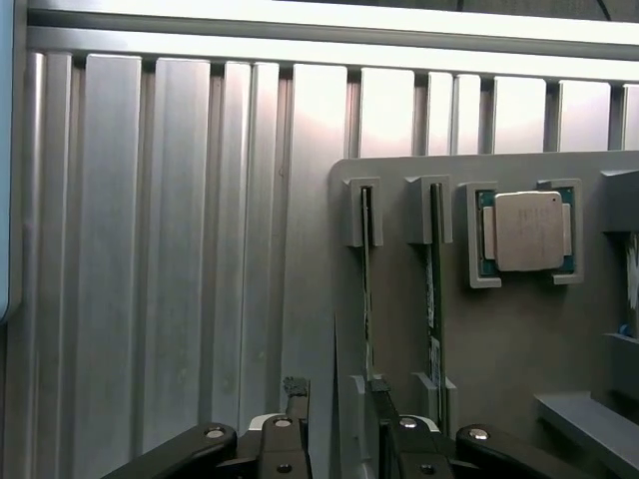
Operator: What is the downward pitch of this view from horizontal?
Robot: Approx. 88°
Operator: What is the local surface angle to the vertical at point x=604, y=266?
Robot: Approx. 89°
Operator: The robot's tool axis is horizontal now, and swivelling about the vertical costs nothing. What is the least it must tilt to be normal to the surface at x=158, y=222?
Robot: Approx. 90°
